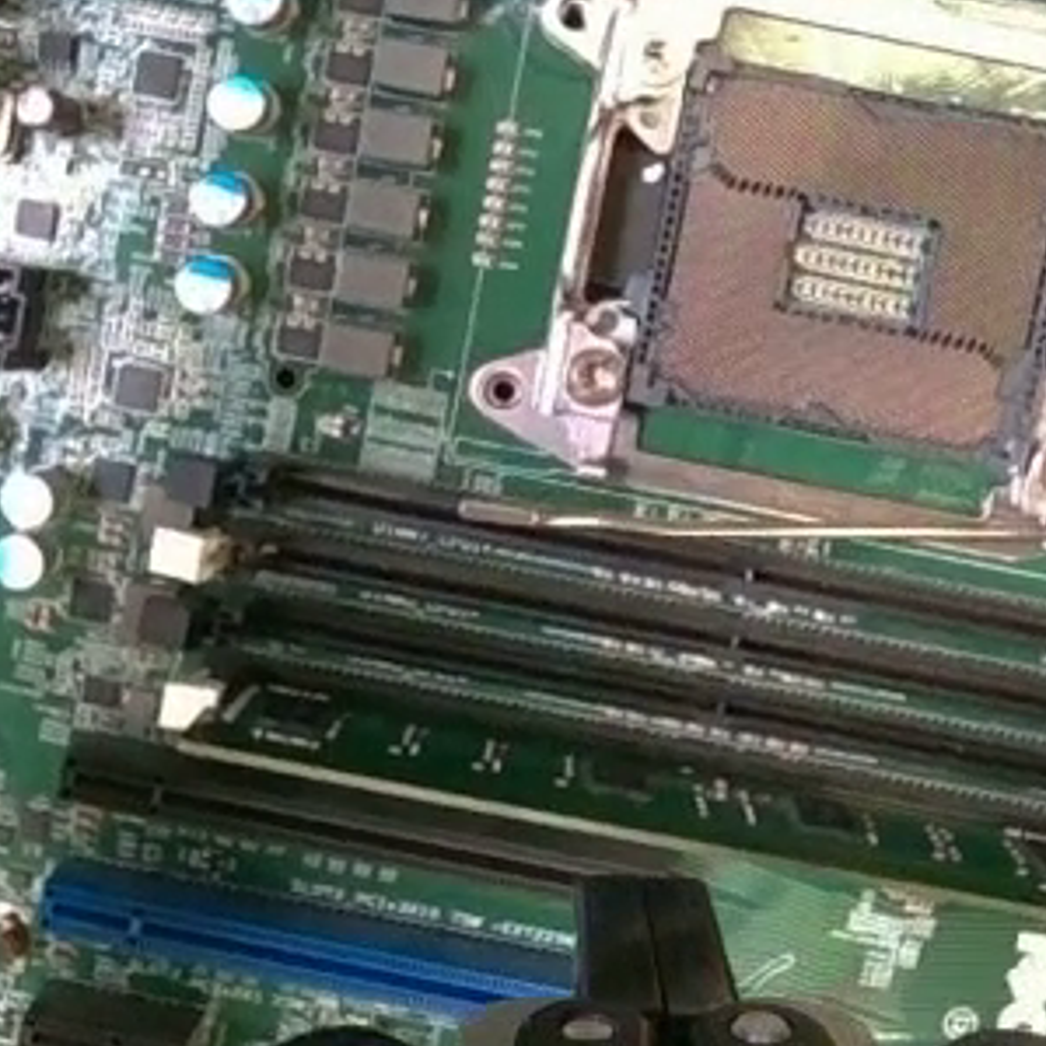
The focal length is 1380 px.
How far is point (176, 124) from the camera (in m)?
0.205
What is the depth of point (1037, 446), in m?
0.202
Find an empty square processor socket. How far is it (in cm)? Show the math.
Pixel: (851, 271)
Opposite edges: (830, 433), (890, 96)
Span in the image = √((890 - 830)² + (433 - 96)²) = 342 px
Actual span ≈ 5.0 cm
Distance = focal length · actual span / span in the image = 1380 · 5.0 / 342 = 20.2 cm
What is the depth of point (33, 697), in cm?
21.3
